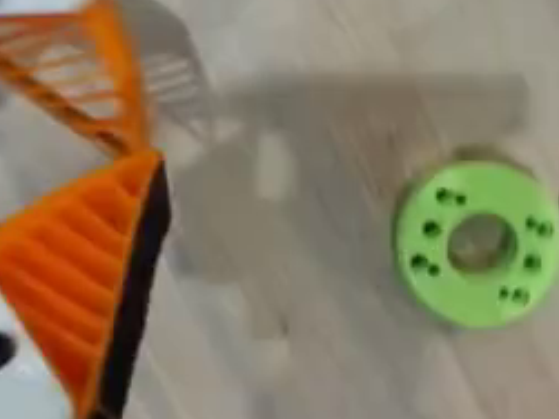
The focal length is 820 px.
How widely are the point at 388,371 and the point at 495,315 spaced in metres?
0.068

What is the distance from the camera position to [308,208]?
0.441 metres

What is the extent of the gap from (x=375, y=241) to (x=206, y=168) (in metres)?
0.100

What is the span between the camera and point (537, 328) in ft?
1.486

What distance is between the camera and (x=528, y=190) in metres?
0.420

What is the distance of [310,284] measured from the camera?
0.448 meters

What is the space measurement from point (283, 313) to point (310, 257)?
3.4 cm

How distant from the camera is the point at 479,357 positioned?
455 mm

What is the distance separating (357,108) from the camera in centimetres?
43.2

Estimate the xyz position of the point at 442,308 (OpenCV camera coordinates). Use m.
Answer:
(0.086, 0.052, 0.429)

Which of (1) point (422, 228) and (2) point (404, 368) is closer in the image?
(1) point (422, 228)

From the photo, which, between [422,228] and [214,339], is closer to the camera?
[422,228]

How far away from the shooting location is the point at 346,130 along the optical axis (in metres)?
0.434

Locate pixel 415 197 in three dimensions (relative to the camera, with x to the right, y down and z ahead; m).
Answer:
(0.071, -0.006, 0.422)

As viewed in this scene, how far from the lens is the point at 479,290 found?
1.403 feet

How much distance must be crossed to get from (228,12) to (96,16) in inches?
7.29

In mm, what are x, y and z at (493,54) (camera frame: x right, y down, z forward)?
(116, -84, 429)

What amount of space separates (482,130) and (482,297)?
0.295ft

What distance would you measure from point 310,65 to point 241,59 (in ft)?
0.120

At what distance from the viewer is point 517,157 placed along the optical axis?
17.23 inches
